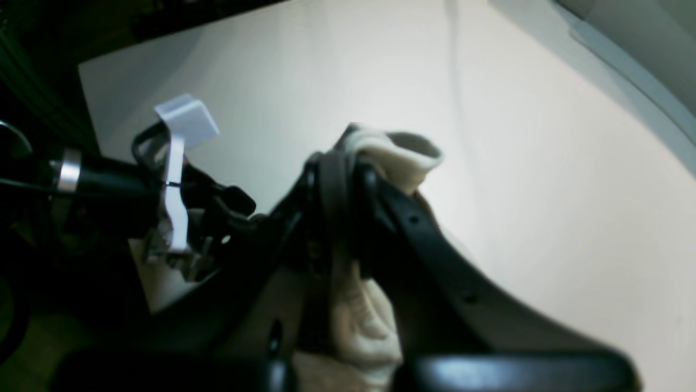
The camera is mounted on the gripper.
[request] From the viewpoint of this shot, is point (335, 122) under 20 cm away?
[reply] No
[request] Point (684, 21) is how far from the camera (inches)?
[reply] 17.5
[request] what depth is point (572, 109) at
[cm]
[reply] 43.6
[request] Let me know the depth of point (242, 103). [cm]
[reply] 39.4
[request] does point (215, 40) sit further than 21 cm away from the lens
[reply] Yes
